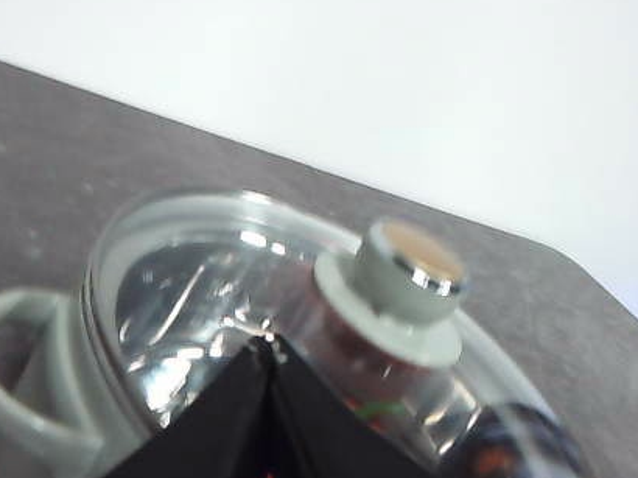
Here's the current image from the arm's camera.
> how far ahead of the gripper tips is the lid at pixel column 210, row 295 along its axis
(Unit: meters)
0.21 meters
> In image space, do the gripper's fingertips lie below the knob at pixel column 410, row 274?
yes
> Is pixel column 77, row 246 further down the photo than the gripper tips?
no
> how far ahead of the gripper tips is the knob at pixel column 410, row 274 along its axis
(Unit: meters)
0.13 meters
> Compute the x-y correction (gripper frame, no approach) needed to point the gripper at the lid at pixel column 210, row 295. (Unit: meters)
0.03 meters to the left / 0.10 meters down
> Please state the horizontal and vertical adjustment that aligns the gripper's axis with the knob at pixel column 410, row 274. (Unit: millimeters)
54 millimeters to the right / 43 millimeters down
